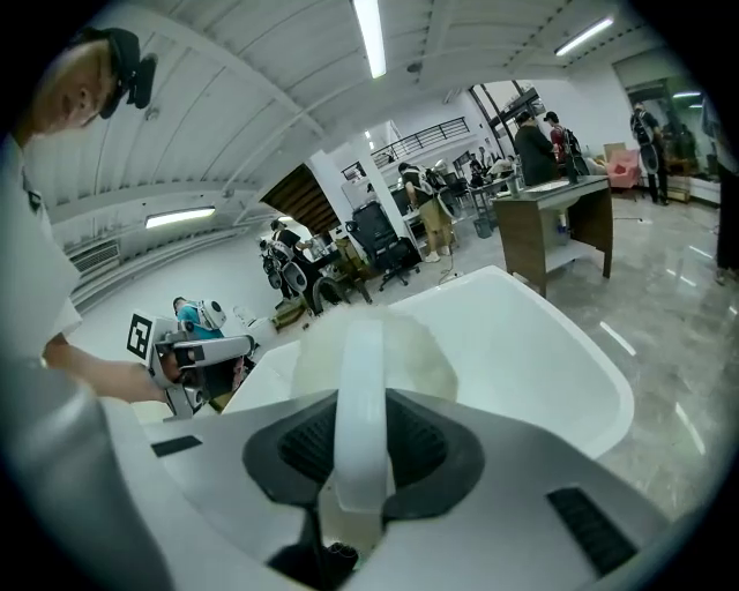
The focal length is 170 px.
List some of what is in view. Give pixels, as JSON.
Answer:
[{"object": "desk", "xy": [555, 219]}]

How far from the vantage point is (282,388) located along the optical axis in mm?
1034

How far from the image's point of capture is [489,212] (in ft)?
8.158

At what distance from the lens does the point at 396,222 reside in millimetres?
2858

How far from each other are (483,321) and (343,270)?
3.077m

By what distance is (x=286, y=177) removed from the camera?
3037 mm

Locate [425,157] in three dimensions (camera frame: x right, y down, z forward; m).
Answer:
(2.275, -6.126, 5.948)

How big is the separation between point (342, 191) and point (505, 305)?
4.561 metres

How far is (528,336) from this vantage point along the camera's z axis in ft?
1.329

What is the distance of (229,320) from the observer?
2954 mm

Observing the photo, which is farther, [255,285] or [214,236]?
[255,285]

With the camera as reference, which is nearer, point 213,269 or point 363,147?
point 363,147

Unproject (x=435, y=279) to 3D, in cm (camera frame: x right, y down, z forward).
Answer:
(80.6, -28.8, 210.2)

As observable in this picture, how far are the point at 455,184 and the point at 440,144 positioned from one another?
13.054 ft

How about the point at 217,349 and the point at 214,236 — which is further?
the point at 214,236

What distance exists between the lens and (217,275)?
2997 mm

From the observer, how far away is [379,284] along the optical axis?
291.0 cm

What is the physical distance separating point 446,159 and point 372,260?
7198 mm
